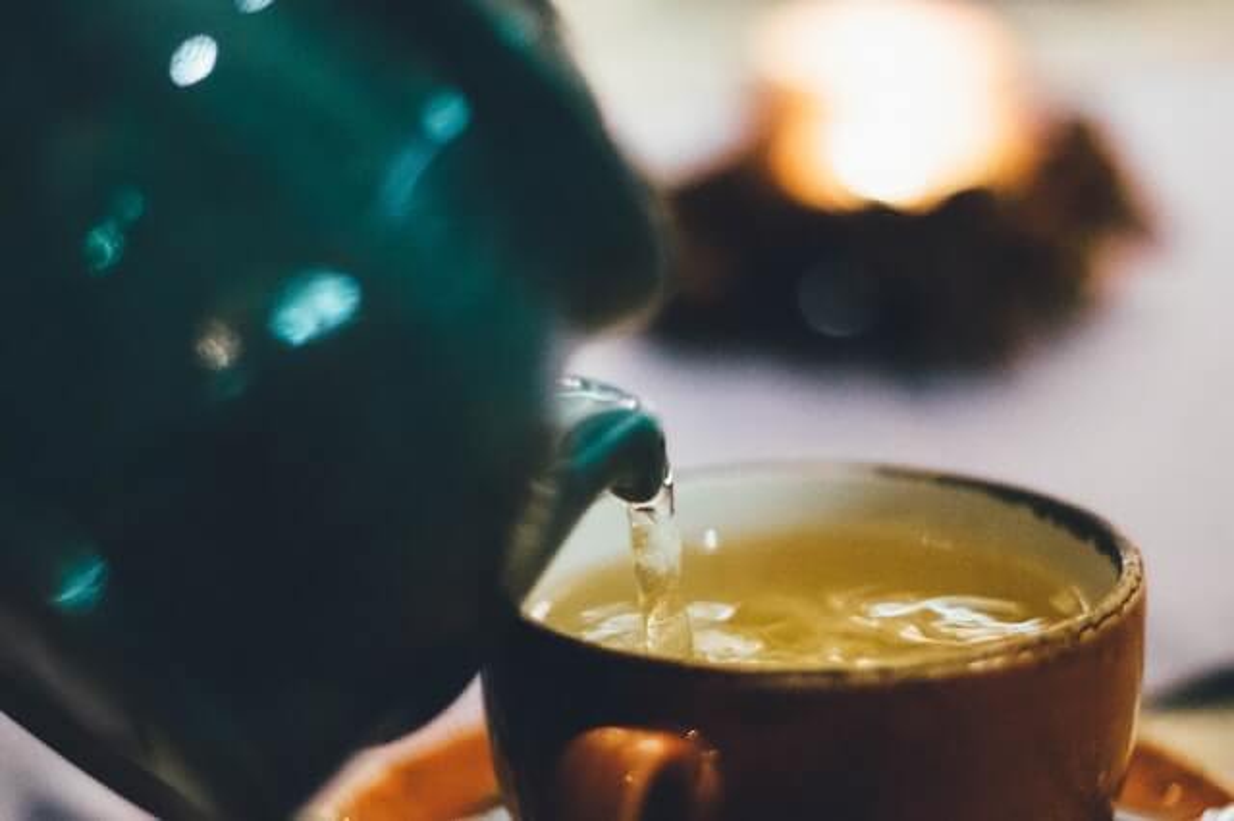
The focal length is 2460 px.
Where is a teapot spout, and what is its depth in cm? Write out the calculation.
Location: (585, 473)
Edge pixels: (506, 592), (635, 397)
Size in pixels = √((635 - 506)² + (592 - 397)²) = 234 px
Real size ≈ 2.9 cm
Distance = focal length · real size / size in pixels = 2460 · 2.9 / 234 = 30.5 cm
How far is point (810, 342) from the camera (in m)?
0.636
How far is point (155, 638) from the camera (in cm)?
29.0
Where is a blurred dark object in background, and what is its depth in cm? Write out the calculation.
Location: (899, 261)
Edge pixels: (679, 288), (1146, 234)
Size in pixels = √((1146 - 679)² + (288 - 234)²) = 470 px
Real size ≈ 12.8 cm
Distance = focal length · real size / size in pixels = 2460 · 12.8 / 470 = 67.0 cm
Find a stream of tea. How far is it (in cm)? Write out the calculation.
Location: (660, 575)
Edge pixels: (664, 480), (668, 654)
Size in pixels = √((668 - 664)² + (654 - 480)²) = 174 px
Real size ≈ 2.6 cm
Distance = focal length · real size / size in pixels = 2460 · 2.6 / 174 = 36.8 cm
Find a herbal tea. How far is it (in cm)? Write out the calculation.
Location: (824, 600)
Edge pixels: (527, 608), (1082, 592)
Size in pixels = √((1082 - 527)² + (608 - 592)²) = 555 px
Real size ≈ 8.5 cm
Distance = focal length · real size / size in pixels = 2460 · 8.5 / 555 = 37.7 cm
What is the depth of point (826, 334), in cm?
63.7
